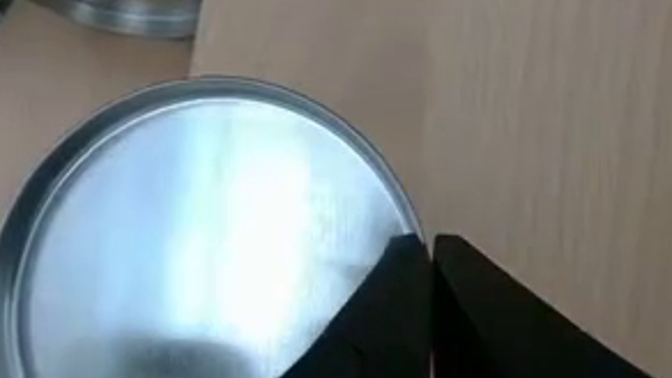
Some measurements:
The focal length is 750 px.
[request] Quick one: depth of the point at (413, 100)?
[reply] 8.5 inches
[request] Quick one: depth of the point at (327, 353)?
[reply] 2.8 inches
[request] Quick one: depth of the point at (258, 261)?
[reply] 4.4 inches
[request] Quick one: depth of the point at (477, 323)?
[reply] 3.1 inches
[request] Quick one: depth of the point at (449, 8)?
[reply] 8.6 inches
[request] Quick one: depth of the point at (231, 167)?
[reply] 4.5 inches
